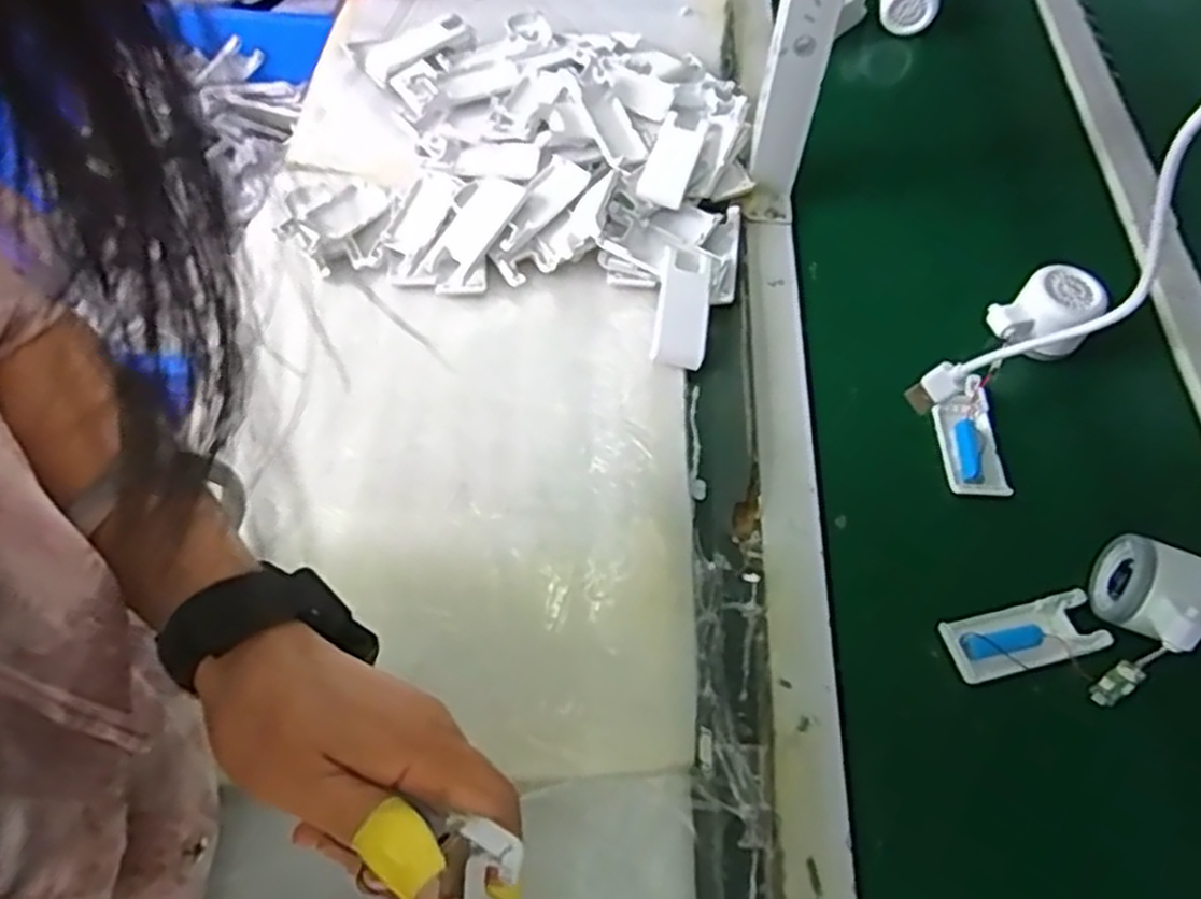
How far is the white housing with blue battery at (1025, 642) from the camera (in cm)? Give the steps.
Opposite edges: (958, 671), (1109, 632)
Real size ~ 10.0 cm
Apparent size = sqrt((1109 - 958)**2 + (671 - 632)**2) = 156 px
Focal length ~ 840 px
Distance = focal length * real size / apparent size = 840 * 10.0 / 156 = 53.8 cm
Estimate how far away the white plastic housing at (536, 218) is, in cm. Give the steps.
Opposite edges: (573, 161), (499, 272)
Real size ~ 11.0 cm
Apparent size = sqrt((573 - 499)**2 + (272 - 161)**2) = 133 px
Distance = focal length * real size / apparent size = 840 * 11.0 / 133 = 69.5 cm
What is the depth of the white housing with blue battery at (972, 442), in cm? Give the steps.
Opposite edges: (970, 375), (1003, 496)
Real size ~ 9.4 cm
Apparent size = sqrt((1003 - 970)**2 + (496 - 375)**2) = 125 px
Distance = focal length * real size / apparent size = 840 * 9.4 / 125 = 63.2 cm
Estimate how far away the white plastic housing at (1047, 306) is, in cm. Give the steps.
Opposite edges: (1006, 344), (1095, 277)
Real size ~ 8.8 cm
Apparent size = sqrt((1095 - 1006)**2 + (344 - 277)**2) = 111 px
Distance = focal length * real size / apparent size = 840 * 8.8 / 111 = 66.6 cm
